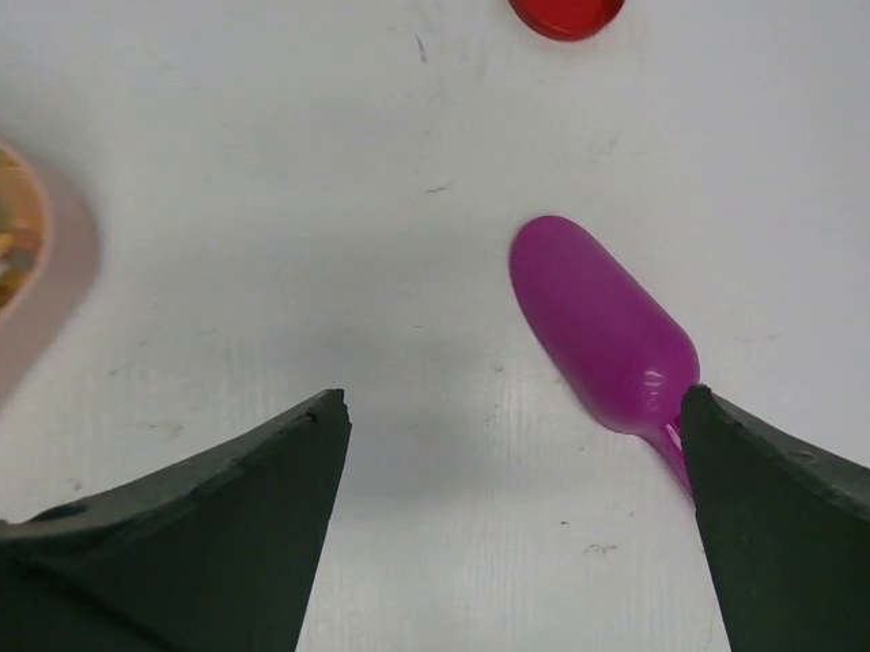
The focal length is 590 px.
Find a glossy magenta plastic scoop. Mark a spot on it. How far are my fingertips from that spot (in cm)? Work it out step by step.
Where the fingertips would meet: pixel (512, 401), depth ≈ 14.9 cm
Glossy magenta plastic scoop: pixel (623, 352), depth ≈ 27.1 cm
Ahead = object depth - fingertip depth = 27.1 - 14.9 = 12.2 cm
Right of the fingertips ≈ 5.0 cm
Down from the fingertips ≈ -0.8 cm
Distance = √(ahead² + right² + down²) = √(12.2² + 5.0² + (-0.8)²) = 13.2 cm
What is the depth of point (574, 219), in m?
0.302
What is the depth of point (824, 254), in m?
0.340
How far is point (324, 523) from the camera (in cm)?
13.0
